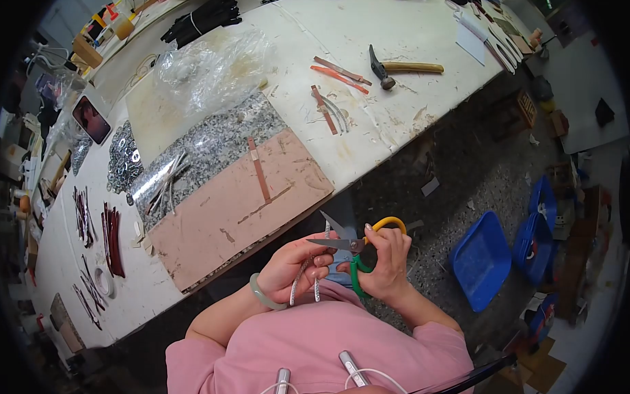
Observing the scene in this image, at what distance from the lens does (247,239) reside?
0.361 metres

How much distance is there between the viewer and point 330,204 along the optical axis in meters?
0.458

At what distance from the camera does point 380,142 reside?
42.2cm

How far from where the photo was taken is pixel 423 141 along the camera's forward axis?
99.8 cm

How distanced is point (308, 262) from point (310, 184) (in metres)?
0.141

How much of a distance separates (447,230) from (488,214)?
0.364 metres

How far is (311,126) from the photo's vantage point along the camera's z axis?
0.417 m

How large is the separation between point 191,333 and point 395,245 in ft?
1.243

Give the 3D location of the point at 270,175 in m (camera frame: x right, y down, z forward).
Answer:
(-0.079, -0.039, 0.373)

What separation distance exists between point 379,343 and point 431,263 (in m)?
1.168

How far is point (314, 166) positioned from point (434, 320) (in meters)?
0.370

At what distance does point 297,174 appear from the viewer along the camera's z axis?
0.378 m

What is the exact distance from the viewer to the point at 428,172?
3.865 feet

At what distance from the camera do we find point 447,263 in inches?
45.63

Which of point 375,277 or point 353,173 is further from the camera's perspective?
point 353,173

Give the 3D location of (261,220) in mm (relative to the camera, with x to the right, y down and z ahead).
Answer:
(-96, 43, 367)

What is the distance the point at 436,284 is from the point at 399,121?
3.886 ft

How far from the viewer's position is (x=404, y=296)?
0.976ft

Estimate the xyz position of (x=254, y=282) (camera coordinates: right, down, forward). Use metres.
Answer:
(-0.085, 0.121, 0.274)
